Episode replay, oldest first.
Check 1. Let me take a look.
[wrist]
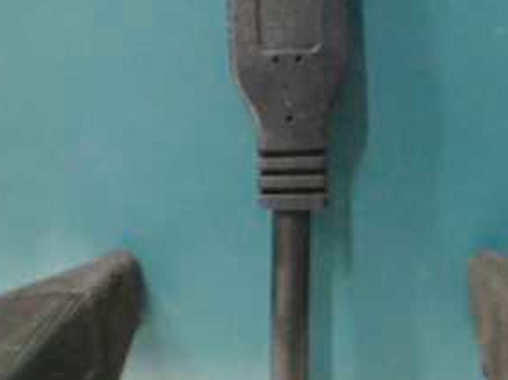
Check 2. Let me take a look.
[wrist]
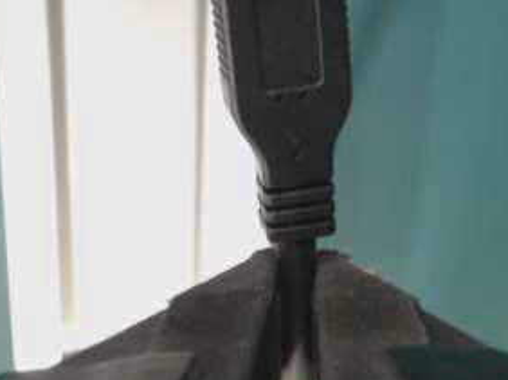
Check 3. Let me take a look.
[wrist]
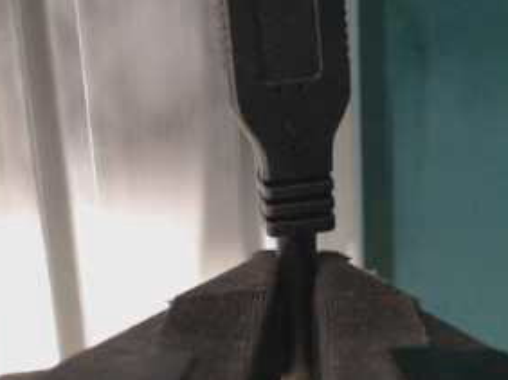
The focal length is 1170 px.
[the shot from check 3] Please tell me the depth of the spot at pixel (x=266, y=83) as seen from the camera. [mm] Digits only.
155
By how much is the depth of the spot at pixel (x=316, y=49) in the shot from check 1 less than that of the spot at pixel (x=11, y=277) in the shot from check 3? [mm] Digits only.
33
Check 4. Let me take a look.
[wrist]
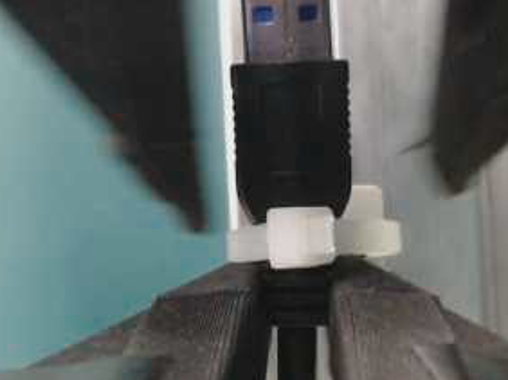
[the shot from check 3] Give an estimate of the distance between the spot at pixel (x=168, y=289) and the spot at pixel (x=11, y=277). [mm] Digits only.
24
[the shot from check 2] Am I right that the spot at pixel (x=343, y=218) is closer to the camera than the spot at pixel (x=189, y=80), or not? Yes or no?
no
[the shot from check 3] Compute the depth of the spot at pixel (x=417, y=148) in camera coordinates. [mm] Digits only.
209
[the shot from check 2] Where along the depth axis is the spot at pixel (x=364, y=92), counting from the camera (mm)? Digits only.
287
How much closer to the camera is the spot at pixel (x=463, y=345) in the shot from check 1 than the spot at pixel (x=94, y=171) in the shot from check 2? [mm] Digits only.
94
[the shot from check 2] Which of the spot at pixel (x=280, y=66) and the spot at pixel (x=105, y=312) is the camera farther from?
spot at pixel (x=105, y=312)
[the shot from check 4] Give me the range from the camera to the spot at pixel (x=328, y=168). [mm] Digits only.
155
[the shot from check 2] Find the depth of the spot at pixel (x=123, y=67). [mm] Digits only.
250
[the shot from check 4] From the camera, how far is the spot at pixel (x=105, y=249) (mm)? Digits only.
218
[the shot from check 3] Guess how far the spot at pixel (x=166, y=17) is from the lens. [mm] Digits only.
171
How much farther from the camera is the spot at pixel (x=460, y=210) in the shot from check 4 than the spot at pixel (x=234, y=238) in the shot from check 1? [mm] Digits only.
30
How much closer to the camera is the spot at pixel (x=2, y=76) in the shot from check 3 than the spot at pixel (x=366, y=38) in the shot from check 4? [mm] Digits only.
31
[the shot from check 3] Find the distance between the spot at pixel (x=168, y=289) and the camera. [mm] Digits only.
186
